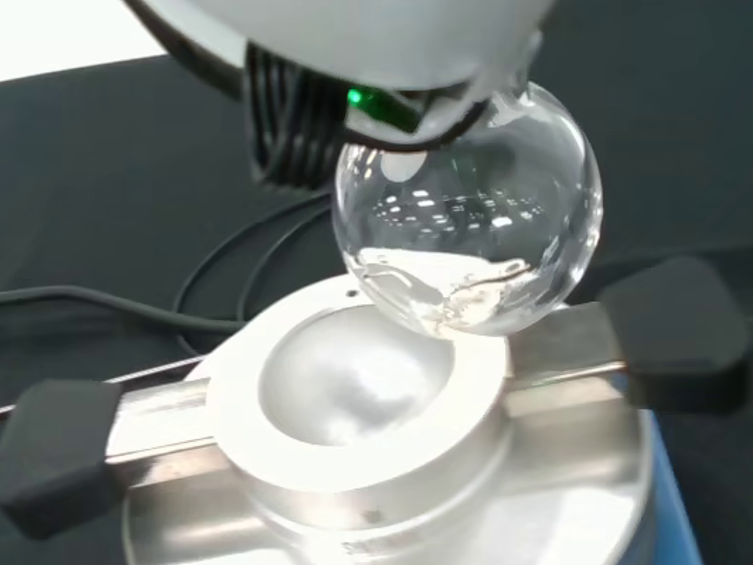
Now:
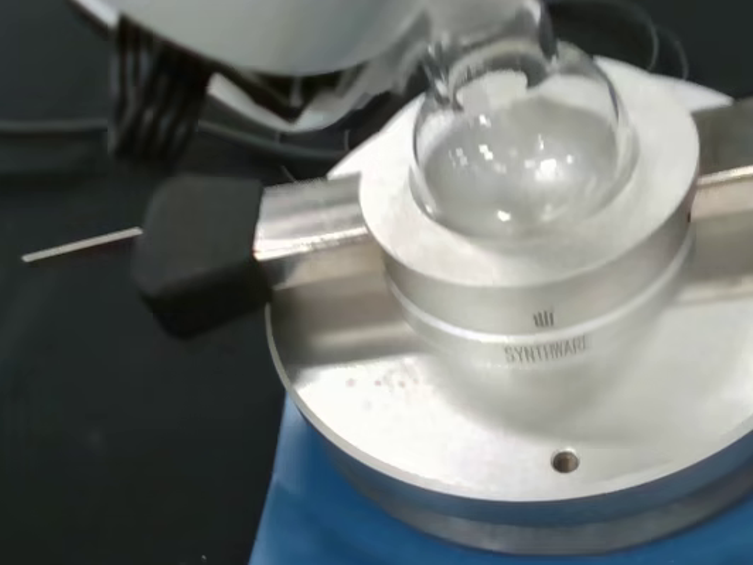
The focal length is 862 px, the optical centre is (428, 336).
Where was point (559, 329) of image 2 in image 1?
[391, 524]
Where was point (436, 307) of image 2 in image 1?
[277, 506]
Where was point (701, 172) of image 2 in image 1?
[512, 377]
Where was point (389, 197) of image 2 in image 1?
[235, 404]
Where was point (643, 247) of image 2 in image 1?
[460, 447]
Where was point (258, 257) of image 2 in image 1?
[110, 461]
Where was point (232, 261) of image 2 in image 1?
[85, 466]
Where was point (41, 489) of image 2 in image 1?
out of view
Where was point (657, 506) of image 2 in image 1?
out of view
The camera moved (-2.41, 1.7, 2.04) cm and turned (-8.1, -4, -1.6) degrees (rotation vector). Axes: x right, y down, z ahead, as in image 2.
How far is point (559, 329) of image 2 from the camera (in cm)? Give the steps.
In image 1: (391, 524)
Lens distortion: small
With the camera's turn undone = (391, 524) rotated by (8.1, 4, 1.6) degrees = (448, 399)
Disparity in x = 448 − 559 = -111 px
Pixels from centre = 448 − 428 = 20 px
Depth = (focal length × move right − pixels from centre × move ahead) / disparity = (862 × (-2.41) − 20 × 2.04) / (-111) = (-2077.42 − 40.8) / (-111) = -2118.22 / (-111) = 19.1 cm
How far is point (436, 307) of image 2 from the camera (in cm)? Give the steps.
In image 1: (277, 506)
Lens distortion: small
With the camera's turn undone = (277, 506) rotated by (8.1, 4, 1.6) degrees = (338, 378)
Disparity in x = 338 − 436 = -98 px
Pixels from centre = 338 − 428 = -90 px
Depth = (focal length × move right − pixels from centre × move ahead) / disparity = (862 × (-2.41) − (-90) × 2.04) / (-98) = (-2077.42 − (-183.6)) / (-98) = -1893.82 / (-98) = 19.3 cm
